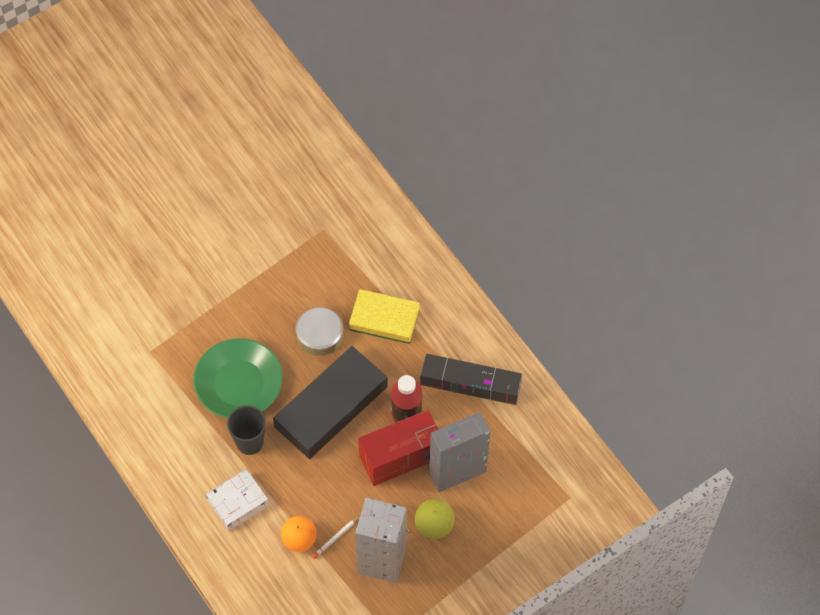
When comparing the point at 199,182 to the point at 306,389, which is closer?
the point at 306,389

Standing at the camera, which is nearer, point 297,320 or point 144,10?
point 297,320

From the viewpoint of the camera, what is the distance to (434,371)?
3.465 m

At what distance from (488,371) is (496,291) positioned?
81.7 centimetres

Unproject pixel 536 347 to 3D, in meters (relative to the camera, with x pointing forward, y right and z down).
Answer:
(4.206, 0.271, 0.086)

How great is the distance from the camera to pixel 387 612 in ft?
10.836

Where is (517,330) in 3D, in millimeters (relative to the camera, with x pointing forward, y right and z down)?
(4225, 231, 49)

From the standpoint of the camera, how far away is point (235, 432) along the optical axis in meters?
3.416

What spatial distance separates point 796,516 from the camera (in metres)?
4.032

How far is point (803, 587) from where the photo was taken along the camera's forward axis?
3.962 m

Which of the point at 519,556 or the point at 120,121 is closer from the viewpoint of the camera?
the point at 519,556

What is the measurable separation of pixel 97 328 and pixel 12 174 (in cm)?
37.3

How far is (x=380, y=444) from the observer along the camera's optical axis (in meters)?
3.358

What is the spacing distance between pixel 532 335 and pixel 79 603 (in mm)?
1103

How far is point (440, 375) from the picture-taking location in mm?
3461

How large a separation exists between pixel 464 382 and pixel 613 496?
327 millimetres

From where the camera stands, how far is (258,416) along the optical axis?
3394 millimetres

